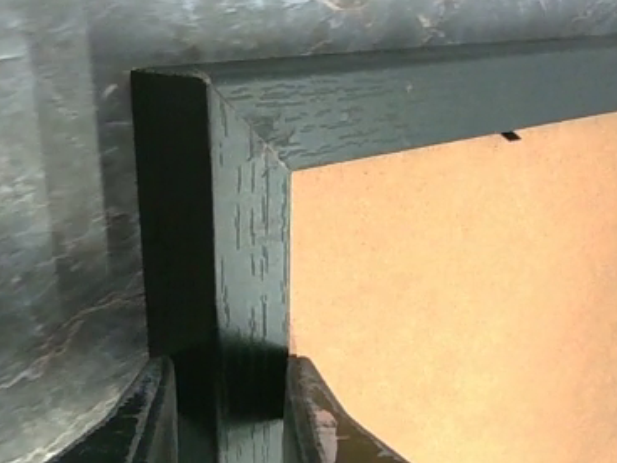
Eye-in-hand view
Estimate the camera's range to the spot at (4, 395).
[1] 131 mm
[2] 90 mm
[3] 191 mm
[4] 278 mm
[1]

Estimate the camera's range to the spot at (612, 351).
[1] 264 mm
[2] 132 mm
[1]

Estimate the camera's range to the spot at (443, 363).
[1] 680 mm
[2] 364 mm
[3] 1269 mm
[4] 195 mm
[4]

